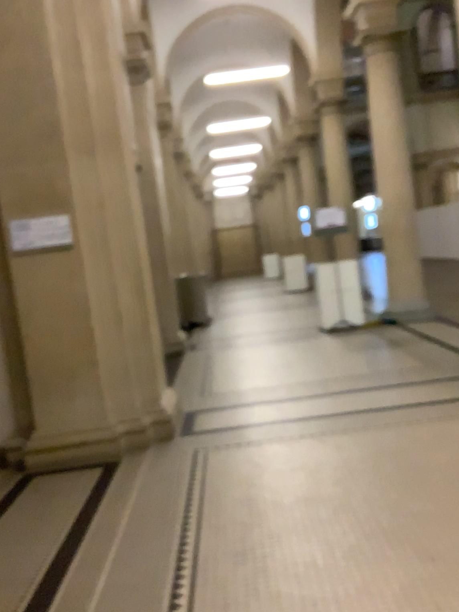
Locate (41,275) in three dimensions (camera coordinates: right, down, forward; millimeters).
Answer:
(-1378, -221, 4767)

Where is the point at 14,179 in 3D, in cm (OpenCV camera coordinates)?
(-155, -91, 469)

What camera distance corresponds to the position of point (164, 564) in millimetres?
3004

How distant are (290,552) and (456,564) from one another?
71 cm

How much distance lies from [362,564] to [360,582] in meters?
0.14

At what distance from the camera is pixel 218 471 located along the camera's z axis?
417 centimetres

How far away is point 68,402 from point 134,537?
173 cm

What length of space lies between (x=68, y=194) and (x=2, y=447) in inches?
75.5

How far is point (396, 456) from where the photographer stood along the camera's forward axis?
4.01m

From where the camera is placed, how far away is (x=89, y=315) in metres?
4.81

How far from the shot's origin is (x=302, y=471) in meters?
3.97

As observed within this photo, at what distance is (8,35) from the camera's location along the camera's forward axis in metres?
4.61

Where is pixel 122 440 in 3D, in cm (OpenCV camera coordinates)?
(-82, 103, 495)

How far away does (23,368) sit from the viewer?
4.84 meters

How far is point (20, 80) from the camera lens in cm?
463

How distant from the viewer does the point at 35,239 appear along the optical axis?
4741 mm
